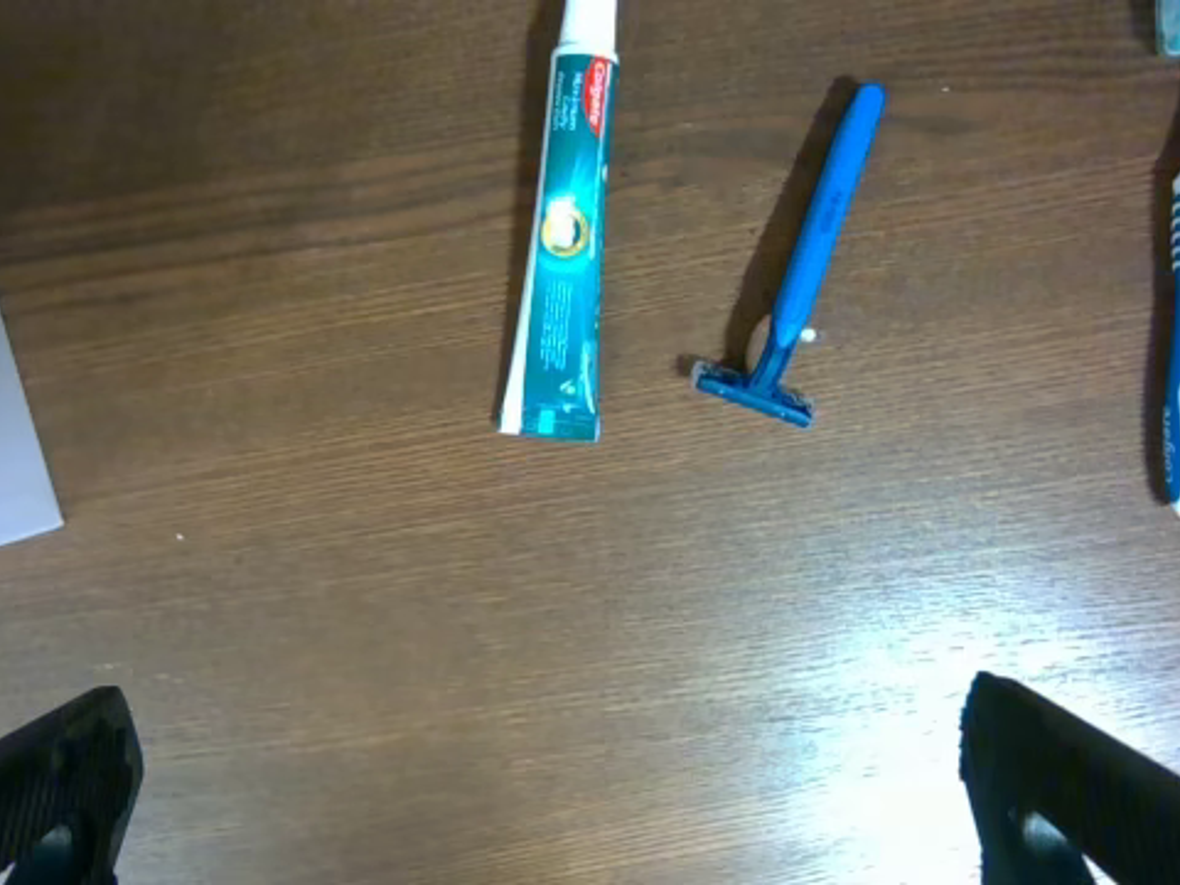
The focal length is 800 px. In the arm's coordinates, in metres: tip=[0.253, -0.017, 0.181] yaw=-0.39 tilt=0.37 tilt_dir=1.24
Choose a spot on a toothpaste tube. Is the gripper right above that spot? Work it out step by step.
Toothpaste tube: at (551, 389)
Going straight down, the gripper lands at: (533, 505)
Error right in the image ≈ 0.006 m
Error up in the image ≈ 0.043 m
Image right, in the arm's axes = (cos(yaw), sin(yaw)) = (cos(-0.39), sin(-0.39)) = (0.925, -0.380)
Image up, in the arm's axes = (-sin(yaw), cos(yaw)) = (0.380, 0.925)
Move = error right * image right + error up * image up = 0.006 * (0.925, -0.380) + 0.043 * (0.380, 0.925) = (0.022, 0.037) m
Goal = tip + move = (0.253, -0.017) + (0.022, 0.037) = (0.275, 0.020) m
Distance to move = sqrt(0.022^2 + 0.037^2) = 0.043 m
Lined up (within 0.02 m)? 0.043 >= 0.02, so no
